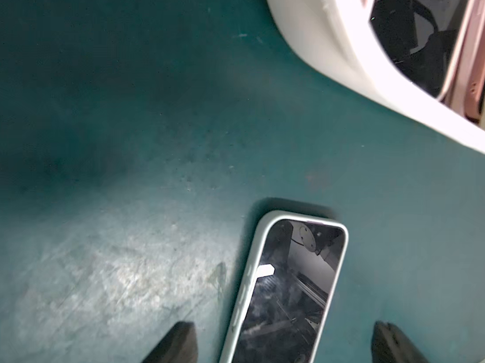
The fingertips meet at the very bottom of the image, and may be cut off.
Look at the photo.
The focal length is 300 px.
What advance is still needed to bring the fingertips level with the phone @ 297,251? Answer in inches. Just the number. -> 3.4
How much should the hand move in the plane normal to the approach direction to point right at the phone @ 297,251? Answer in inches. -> right by 0.3; down by 1.5
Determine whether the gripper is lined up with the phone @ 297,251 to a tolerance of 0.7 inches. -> No.
